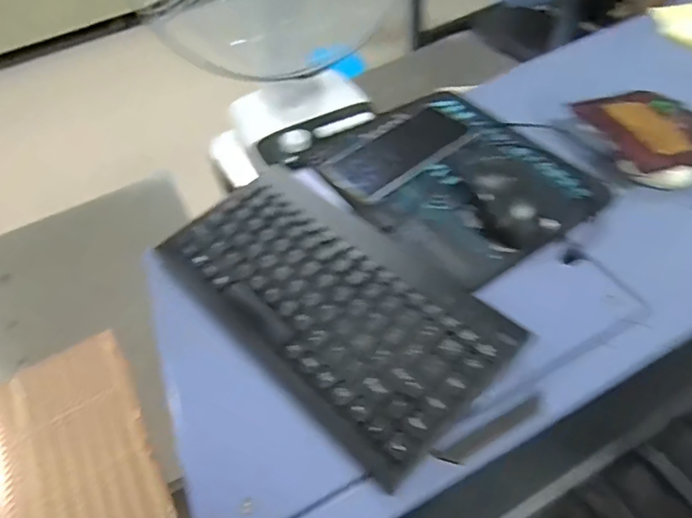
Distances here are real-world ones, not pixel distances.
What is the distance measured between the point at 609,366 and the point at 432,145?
275 mm

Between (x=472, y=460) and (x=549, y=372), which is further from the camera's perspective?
(x=549, y=372)

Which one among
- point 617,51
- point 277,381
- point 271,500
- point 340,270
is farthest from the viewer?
point 617,51

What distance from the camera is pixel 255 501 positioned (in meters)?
0.329

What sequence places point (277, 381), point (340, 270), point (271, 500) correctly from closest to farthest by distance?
point (271, 500), point (277, 381), point (340, 270)

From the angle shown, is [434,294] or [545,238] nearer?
[434,294]

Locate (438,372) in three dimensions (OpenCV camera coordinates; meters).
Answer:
(0.063, 0.078, 0.351)

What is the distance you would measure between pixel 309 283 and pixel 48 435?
49.5 cm

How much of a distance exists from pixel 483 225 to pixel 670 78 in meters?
0.338

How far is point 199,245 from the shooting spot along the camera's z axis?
0.455m

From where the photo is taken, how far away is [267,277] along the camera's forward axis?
0.421 meters

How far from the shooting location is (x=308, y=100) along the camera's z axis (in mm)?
1014

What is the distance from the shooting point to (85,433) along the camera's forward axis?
670 mm

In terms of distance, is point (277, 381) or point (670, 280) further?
point (670, 280)

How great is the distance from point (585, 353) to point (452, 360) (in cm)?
10.5

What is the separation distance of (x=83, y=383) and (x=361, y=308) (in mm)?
502

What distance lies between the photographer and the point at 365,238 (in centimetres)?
43.7

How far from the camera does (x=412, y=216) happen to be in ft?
1.576

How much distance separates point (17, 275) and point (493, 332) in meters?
0.859

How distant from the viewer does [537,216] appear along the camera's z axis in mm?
452

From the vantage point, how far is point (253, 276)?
42.3cm

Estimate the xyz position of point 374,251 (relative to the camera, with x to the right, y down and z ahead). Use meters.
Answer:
(0.023, -0.006, 0.424)

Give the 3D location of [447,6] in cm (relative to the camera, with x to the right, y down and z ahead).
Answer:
(43.5, -107.9, 219.9)
